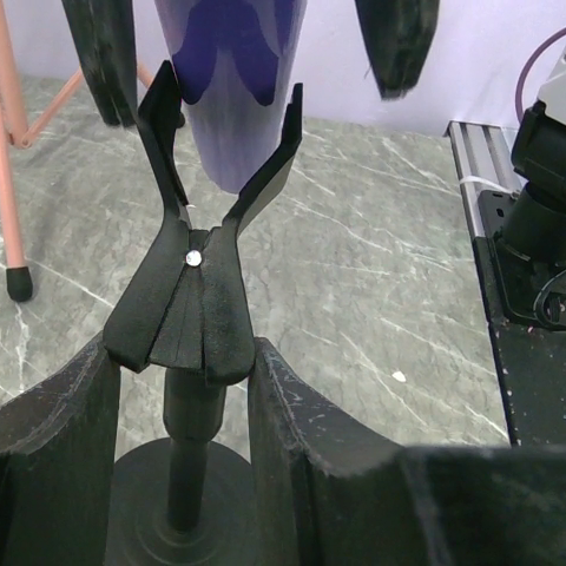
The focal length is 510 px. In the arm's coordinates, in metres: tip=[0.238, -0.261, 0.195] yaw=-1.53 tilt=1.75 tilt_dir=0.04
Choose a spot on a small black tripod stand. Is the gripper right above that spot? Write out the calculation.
Small black tripod stand: pixel (178, 327)
Spot straight below the gripper: (188, 345)
Offset right in the image: about -0.001 m
Offset up in the image: about -0.009 m (as if seen from straight overhead; perspective puts the point's pixel above the landing spot)
Image right, in the arm's axes = (cos(yaw), sin(yaw)) = (cos(-1.53), sin(-1.53)) = (0.041, -0.999)
Image up, in the arm's axes = (-sin(yaw), cos(yaw)) = (0.999, 0.041)
Move = offset right * image right + offset up * image up = -0.001 * (0.041, -0.999) + (-0.009) * (0.999, 0.041) = (-0.009, 0.001) m
Target = tip + move = (0.238, -0.261) + (-0.009, 0.001) = (0.229, -0.260) m
Length of the move = sqrt((-0.009)^2 + 0.001^2) = 0.009 m
Lined up (within 0.02 m)? 0.009 < 0.02, so yes
